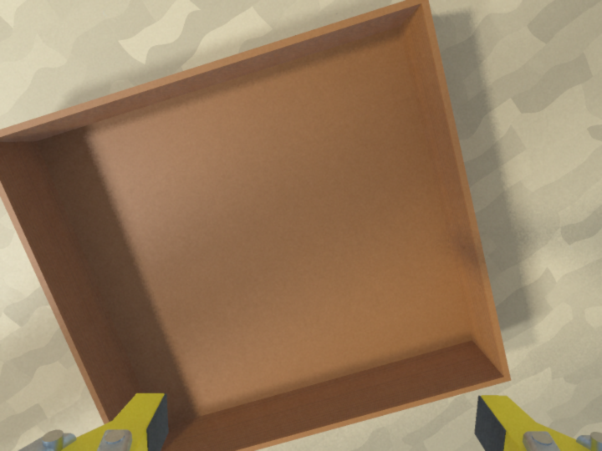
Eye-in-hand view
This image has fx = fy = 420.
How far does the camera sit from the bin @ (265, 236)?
0.320 meters
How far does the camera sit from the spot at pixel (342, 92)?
0.299 meters
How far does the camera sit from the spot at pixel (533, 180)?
0.318 meters
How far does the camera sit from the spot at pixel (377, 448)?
0.364 meters
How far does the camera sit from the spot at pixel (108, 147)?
0.305 meters
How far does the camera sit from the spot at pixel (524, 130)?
0.310 meters
